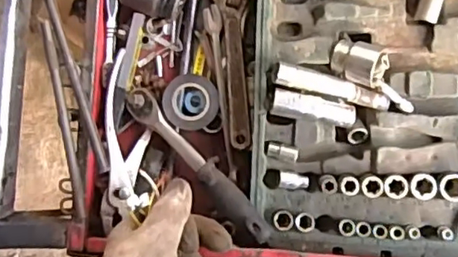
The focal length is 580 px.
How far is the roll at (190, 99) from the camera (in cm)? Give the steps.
Opposite edges: (161, 102), (219, 102)
Actual span parallel to the image plane ≈ 5.9 cm
Apparent span = 219 - 161 = 58 px
Distance from the camera = focal length × actual span / apparent span = 580 × 5.9 / 58 = 59.0 cm
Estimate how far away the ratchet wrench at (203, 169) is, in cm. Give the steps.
Opposite edges: (131, 91), (266, 243)
Actual span parallel to the image plane ≈ 20.2 cm
Apparent span = √((266 - 131)² + (243 - 91)²) = 203 px
Distance from the camera = focal length × actual span / apparent span = 580 × 20.2 / 203 = 57.7 cm
